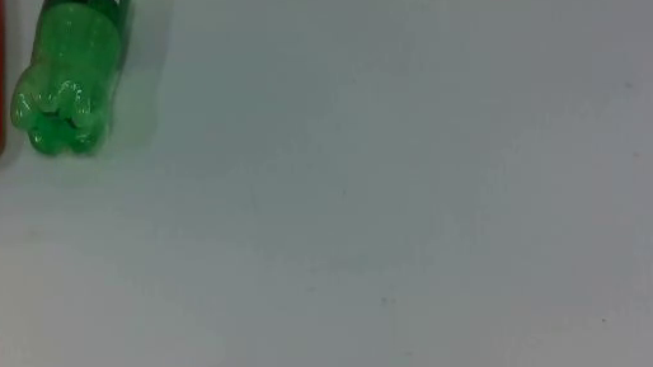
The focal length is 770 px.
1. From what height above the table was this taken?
The camera is at 14.9 inches.
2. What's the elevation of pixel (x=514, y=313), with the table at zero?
It's 0.0 inches up.
